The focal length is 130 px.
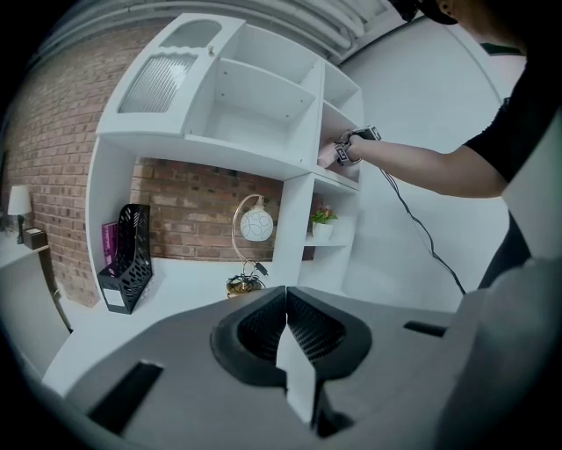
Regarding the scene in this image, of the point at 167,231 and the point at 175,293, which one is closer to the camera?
the point at 175,293

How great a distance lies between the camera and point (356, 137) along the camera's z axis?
35.9cm

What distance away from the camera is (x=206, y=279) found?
51.1 cm

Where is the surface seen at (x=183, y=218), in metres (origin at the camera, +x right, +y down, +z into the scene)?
(-0.451, -0.025, 0.531)

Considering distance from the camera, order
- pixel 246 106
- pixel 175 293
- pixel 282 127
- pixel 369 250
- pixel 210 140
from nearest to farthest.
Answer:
pixel 210 140
pixel 175 293
pixel 246 106
pixel 282 127
pixel 369 250

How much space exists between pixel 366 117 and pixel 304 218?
0.89 metres

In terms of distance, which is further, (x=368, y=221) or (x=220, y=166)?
(x=368, y=221)

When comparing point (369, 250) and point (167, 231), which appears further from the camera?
point (369, 250)

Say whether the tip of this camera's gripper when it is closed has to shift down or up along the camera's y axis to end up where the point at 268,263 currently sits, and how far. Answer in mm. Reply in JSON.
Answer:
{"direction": "down", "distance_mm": 151}

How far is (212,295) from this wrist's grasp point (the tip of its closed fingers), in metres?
0.47

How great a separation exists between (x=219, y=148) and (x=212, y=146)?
0.066 ft

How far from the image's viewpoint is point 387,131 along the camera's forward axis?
55.4 centimetres

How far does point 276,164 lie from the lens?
0.42m

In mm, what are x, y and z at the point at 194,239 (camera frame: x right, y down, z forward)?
(-417, 75, 565)

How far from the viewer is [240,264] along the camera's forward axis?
60.1 centimetres

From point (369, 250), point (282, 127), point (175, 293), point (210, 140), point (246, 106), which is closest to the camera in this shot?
point (210, 140)

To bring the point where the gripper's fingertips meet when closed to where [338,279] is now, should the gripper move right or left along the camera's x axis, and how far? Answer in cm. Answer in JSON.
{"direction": "right", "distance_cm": 27.4}

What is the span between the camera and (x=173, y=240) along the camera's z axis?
1.706 ft

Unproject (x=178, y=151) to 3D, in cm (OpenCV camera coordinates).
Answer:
(-34.1, -23.9, 34.1)

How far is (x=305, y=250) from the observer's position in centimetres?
77.7

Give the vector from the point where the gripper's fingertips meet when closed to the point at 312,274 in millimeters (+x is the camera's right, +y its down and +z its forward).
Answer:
(168, 242, 621)

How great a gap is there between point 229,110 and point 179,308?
808 millimetres

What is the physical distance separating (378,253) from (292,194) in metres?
0.55

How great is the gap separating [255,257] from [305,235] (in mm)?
374

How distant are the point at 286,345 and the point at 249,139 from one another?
77.8cm

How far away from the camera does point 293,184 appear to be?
0.54 m

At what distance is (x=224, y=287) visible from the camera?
19.11 inches
